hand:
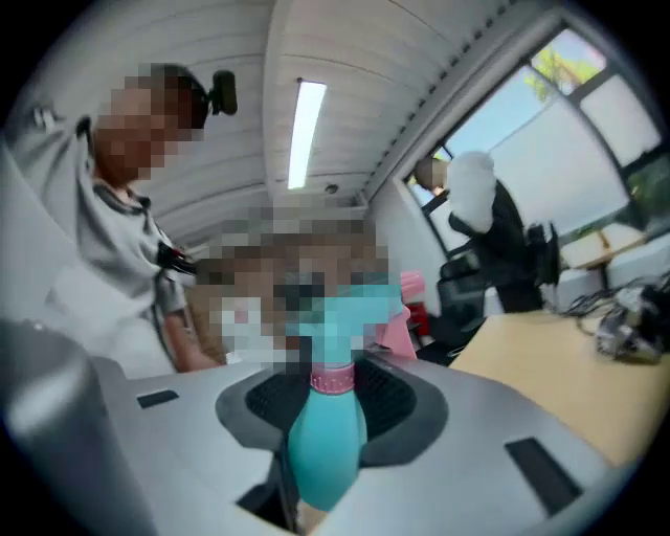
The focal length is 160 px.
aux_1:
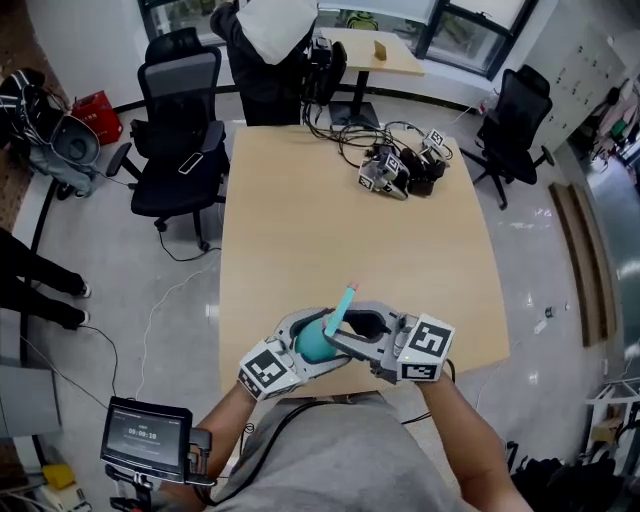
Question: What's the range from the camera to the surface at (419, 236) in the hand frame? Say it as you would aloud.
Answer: two hundred thirty-eight centimetres

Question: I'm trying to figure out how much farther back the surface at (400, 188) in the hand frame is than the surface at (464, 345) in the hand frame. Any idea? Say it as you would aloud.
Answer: one hundred fifty-one centimetres

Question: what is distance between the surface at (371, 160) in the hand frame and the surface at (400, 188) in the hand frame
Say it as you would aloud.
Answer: sixty-eight centimetres

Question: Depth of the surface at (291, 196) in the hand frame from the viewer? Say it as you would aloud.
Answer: two hundred forty centimetres

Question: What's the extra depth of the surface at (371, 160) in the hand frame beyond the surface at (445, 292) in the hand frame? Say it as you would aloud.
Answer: ninety-two centimetres

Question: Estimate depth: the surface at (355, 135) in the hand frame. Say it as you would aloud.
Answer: one hundred sixty-five centimetres

